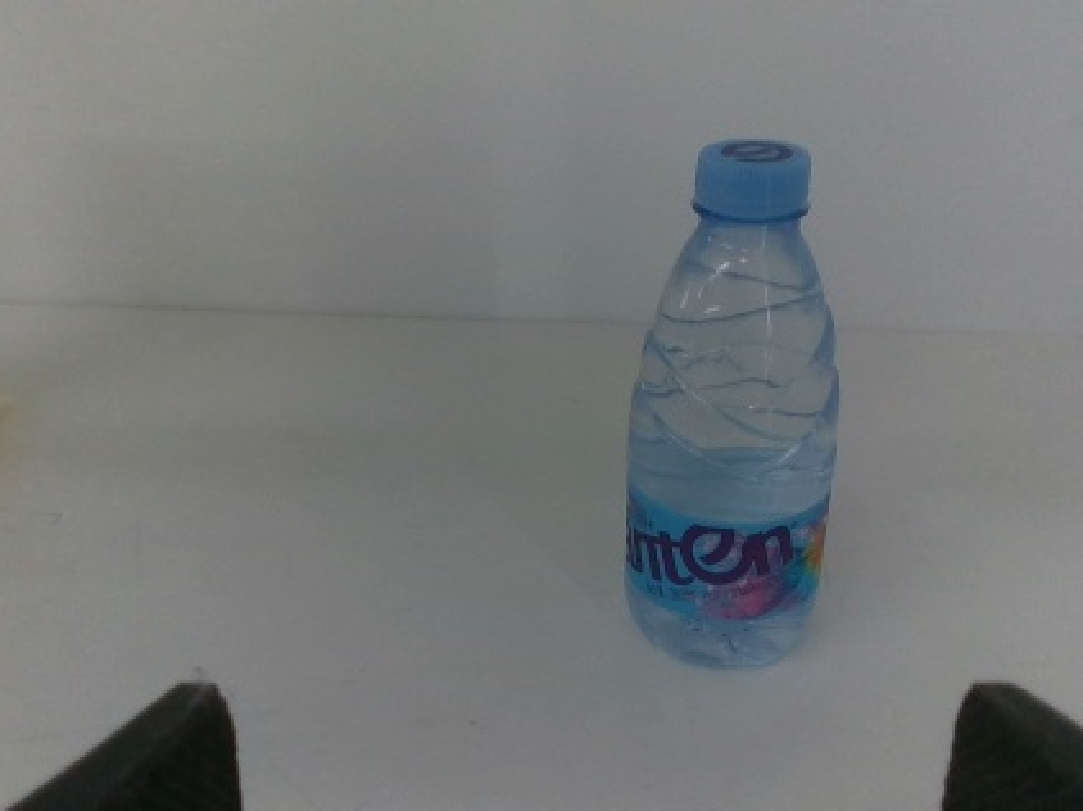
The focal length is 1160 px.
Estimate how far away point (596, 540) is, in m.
0.449
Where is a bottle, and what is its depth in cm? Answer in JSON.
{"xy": [732, 414], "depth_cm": 33.9}
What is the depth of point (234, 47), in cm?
57.6
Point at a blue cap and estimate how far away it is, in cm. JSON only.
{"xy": [750, 170], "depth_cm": 31.1}
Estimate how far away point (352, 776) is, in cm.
34.0
